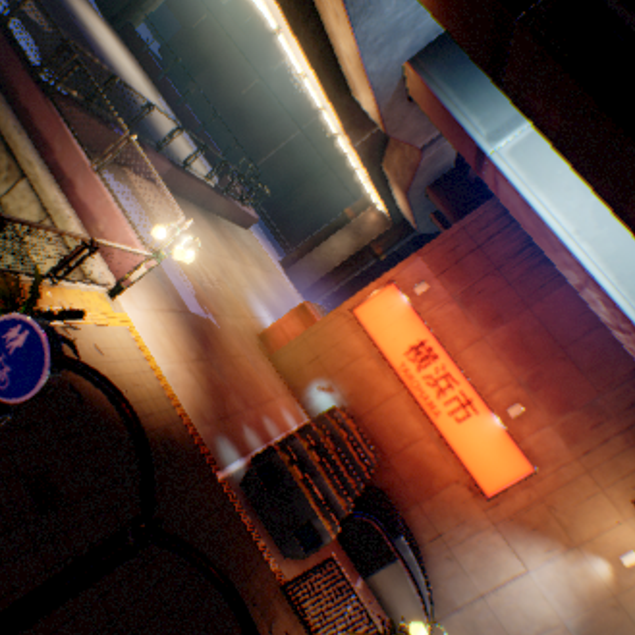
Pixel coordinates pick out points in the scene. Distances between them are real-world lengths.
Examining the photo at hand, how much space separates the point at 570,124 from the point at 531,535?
14.6 meters

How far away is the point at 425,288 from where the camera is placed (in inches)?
769

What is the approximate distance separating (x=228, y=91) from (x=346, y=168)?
1136cm

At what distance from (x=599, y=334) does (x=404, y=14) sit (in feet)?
38.9

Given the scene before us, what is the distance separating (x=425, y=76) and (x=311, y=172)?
3679 centimetres

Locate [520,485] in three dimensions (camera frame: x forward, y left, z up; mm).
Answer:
(19322, -5609, -4740)

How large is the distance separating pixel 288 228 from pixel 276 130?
7725 millimetres

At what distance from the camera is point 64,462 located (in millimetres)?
8174

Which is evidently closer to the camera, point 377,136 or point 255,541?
point 255,541

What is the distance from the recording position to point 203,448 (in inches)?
481

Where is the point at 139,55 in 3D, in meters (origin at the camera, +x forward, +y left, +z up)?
(37.32, 11.46, 16.91)

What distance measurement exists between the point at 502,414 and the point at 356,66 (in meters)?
11.6

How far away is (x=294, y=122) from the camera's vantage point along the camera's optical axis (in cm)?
4628

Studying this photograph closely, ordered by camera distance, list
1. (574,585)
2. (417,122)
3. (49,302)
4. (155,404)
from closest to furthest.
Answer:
(49,302) → (155,404) → (417,122) → (574,585)

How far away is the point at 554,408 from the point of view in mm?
19185

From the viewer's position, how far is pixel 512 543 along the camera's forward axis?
19.3m

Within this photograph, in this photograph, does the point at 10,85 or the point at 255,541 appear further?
the point at 10,85

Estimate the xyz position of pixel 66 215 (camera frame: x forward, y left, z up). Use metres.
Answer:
(13.16, 5.72, 2.33)

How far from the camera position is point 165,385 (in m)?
12.4

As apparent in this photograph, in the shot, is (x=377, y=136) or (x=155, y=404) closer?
(x=155, y=404)

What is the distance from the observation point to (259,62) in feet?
154

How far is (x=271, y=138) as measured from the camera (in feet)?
153

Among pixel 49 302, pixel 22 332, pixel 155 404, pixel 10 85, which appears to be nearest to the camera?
pixel 22 332
